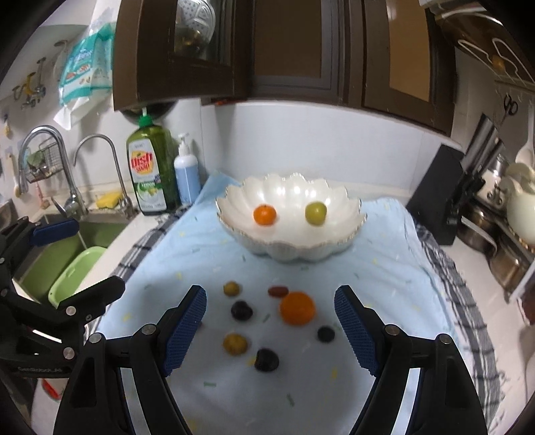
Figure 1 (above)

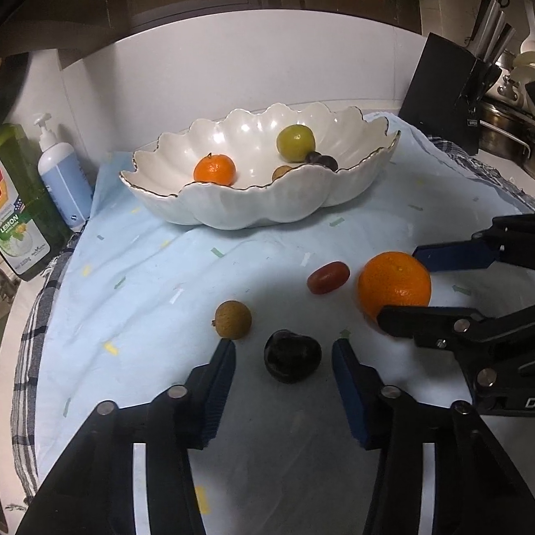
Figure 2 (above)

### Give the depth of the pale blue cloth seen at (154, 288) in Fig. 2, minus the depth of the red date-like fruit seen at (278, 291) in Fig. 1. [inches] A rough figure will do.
-4 inches.

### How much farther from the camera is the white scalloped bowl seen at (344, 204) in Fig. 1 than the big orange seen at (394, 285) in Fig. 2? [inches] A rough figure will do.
12 inches.

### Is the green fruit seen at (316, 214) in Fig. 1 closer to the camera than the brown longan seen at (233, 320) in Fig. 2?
No.

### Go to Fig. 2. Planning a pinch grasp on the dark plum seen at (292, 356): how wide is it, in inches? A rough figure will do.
1 inch.

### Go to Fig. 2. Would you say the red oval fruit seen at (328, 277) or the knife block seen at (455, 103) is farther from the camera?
The knife block.

